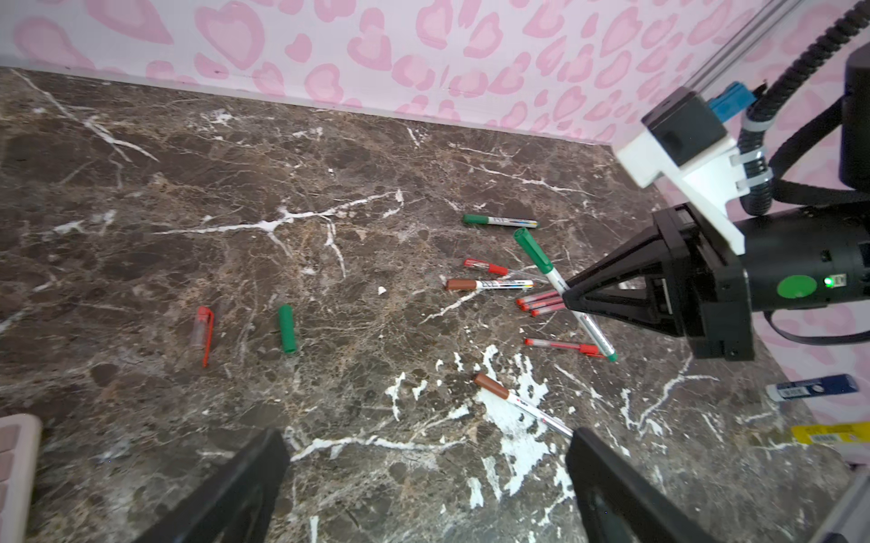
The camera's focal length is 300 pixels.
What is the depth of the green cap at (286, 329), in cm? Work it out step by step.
Actual size: about 4.4 cm
Edge pixels: (284, 304), (289, 352)
Size in the image = sqrt((289 - 284)^2 + (352 - 304)^2) = 48 px
Distance = focal length * actual size / size in the image = 300 * 4.4 / 48 = 27.5 cm
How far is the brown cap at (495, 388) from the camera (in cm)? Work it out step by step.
Actual size: about 4.3 cm
Edge pixels: (476, 376), (507, 397)
Size in the image = sqrt((507 - 476)^2 + (397 - 376)^2) = 37 px
Distance = focal length * actual size / size in the image = 300 * 4.3 / 37 = 34.9 cm
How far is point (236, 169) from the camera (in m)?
0.361
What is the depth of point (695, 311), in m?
0.202
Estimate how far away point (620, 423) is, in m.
0.388
